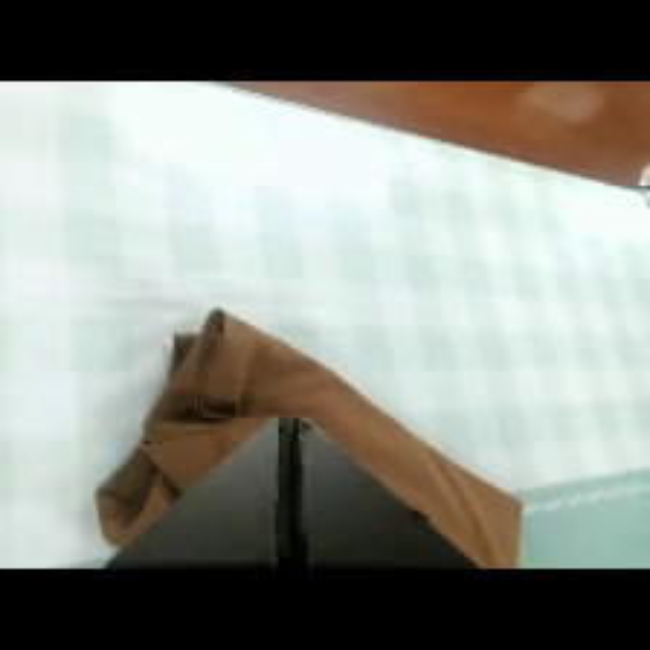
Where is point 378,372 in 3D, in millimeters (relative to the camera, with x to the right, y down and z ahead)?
(63, 30, 579)

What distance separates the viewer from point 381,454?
1.664 feet

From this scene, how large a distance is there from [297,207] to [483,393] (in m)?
0.238

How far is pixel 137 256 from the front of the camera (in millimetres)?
492

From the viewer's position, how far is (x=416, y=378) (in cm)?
59.9

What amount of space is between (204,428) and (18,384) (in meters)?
0.116

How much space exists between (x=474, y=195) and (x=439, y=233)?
0.082 m

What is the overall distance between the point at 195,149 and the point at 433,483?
317mm

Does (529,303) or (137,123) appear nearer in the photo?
(137,123)

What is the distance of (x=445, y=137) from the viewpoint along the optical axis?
2.432 feet

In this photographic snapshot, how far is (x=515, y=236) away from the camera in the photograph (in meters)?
0.744

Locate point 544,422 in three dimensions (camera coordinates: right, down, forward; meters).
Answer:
(0.232, 0.083, 0.670)

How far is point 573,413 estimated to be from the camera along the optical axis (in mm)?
697

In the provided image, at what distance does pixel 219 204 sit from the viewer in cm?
54.5

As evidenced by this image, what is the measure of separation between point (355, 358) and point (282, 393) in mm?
106

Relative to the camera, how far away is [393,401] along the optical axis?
0.577 m

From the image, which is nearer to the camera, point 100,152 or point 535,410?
point 100,152

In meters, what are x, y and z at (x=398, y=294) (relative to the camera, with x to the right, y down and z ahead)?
(0.085, -0.037, 0.621)

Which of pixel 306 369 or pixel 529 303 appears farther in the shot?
pixel 529 303

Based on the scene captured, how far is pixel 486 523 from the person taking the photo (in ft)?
1.781

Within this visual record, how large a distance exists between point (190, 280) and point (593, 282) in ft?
1.655
